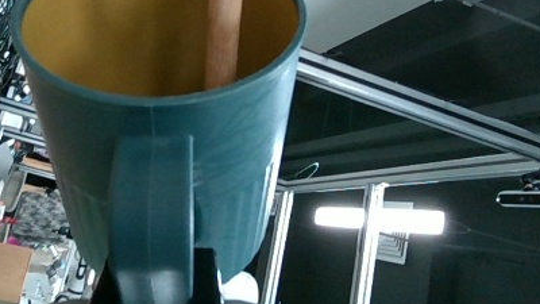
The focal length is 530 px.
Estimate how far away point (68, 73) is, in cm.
16.6
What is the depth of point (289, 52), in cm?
12.9
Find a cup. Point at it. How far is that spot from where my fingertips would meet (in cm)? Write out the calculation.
Where the fingertips would meet: pixel (161, 276), depth ≈ 16.4 cm
Cup: pixel (165, 161), depth ≈ 11.5 cm
Ahead = object depth − fingertip depth = 11.5 − 16.4 = -4.9 cm
Right of the fingertips ≈ 0.4 cm
Down from the fingertips ≈ -4.4 cm
Total distance = √(ahead² + right² + down²) = √((-4.9)² + 0.4² + (-4.4)²) = 6.6 cm
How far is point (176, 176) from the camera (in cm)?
11.4
